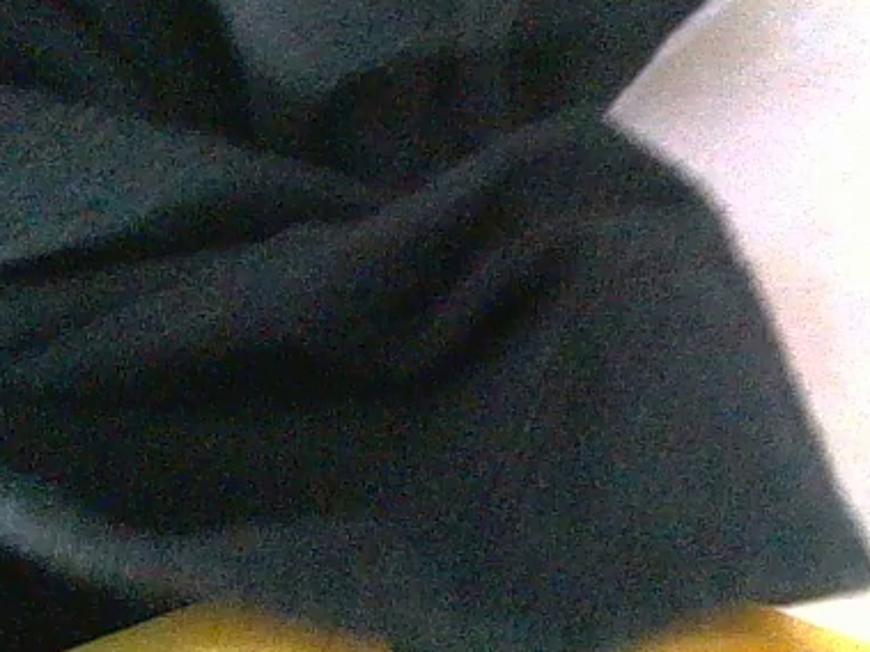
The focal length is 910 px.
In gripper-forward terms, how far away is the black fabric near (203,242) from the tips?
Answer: 0.7 inches
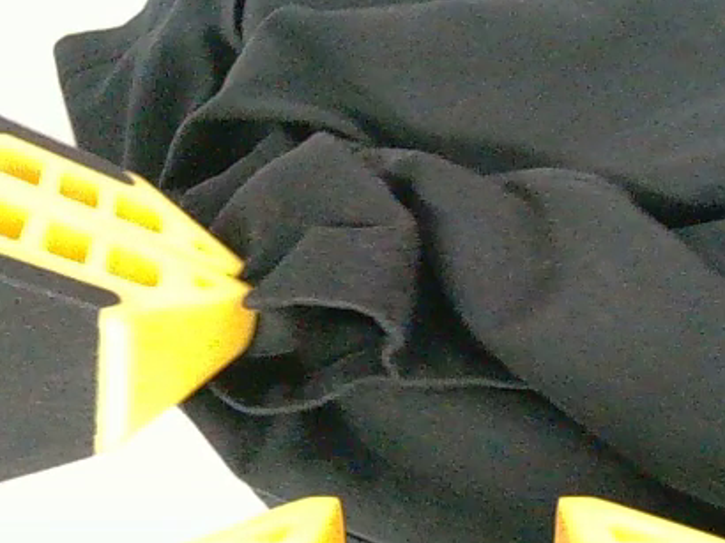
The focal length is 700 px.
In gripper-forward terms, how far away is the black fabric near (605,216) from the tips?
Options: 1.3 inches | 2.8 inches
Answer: 2.8 inches
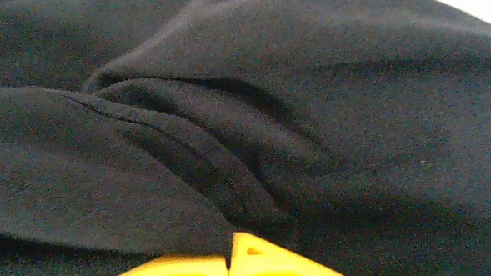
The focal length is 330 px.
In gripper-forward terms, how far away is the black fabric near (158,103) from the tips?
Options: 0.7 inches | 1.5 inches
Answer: 1.5 inches
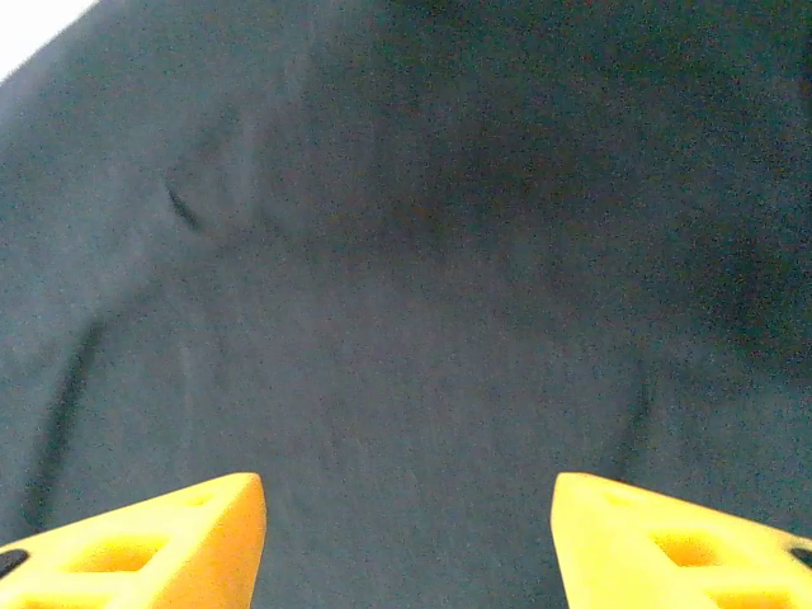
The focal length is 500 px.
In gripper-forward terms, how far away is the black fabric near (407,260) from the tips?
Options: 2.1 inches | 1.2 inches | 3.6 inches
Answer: 3.6 inches
